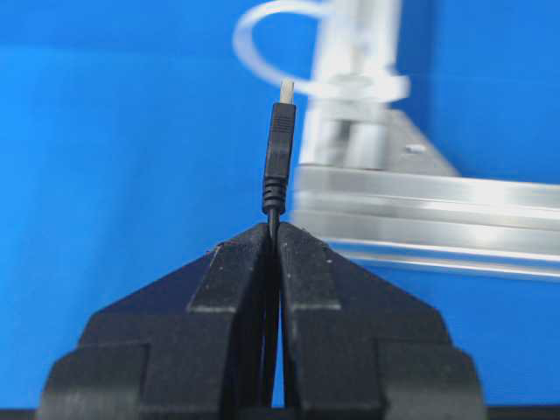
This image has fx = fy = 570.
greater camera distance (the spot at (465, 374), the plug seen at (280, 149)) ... the plug seen at (280, 149)
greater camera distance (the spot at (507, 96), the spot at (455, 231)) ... the spot at (507, 96)
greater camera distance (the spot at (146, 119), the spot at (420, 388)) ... the spot at (146, 119)
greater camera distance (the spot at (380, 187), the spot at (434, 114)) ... the spot at (434, 114)
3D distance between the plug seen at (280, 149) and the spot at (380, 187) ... 6.5 cm
